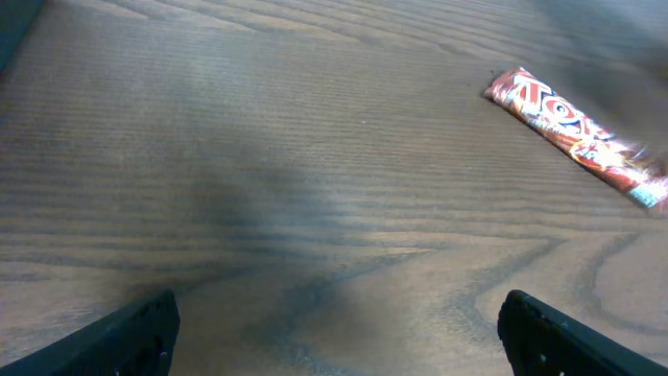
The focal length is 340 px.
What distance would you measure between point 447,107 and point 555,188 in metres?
0.108

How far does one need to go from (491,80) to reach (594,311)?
20.2cm

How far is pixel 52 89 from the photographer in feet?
0.644

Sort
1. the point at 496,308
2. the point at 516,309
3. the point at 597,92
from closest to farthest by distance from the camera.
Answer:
1. the point at 516,309
2. the point at 496,308
3. the point at 597,92

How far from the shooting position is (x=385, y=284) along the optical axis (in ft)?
0.645

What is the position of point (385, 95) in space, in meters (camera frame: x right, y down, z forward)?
(0.039, -0.073, 0.265)

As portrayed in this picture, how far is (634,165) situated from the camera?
28.4cm

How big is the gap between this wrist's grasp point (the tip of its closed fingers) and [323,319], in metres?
0.092

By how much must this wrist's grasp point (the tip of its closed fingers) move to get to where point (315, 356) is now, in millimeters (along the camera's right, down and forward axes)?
(-9, 51, 75)

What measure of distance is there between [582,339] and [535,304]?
0.016 meters

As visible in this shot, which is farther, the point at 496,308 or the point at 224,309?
the point at 496,308

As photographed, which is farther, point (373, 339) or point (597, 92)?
point (597, 92)

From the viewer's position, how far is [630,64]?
39.2 centimetres

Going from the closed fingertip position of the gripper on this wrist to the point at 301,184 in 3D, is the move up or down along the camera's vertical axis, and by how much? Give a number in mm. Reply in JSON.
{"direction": "up", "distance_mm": 36}

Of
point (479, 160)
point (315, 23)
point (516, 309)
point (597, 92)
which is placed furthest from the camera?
point (597, 92)

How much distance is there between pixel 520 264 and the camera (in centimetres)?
22.7

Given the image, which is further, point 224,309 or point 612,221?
point 612,221

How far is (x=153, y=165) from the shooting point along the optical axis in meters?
0.192

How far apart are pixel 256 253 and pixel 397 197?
9.8 centimetres

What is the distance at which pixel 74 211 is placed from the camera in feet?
0.559

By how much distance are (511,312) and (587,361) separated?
0.026 m

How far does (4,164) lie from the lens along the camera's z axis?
0.563 ft

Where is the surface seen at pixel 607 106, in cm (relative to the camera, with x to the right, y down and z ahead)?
(27.6, -8.4, 34.1)

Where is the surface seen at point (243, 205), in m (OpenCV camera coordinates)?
(-0.053, 0.010, 0.196)

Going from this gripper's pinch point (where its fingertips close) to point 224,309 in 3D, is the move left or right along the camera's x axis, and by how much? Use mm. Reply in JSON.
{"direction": "left", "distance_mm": 55}

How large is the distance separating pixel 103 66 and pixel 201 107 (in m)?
0.066

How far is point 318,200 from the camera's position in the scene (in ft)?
0.688
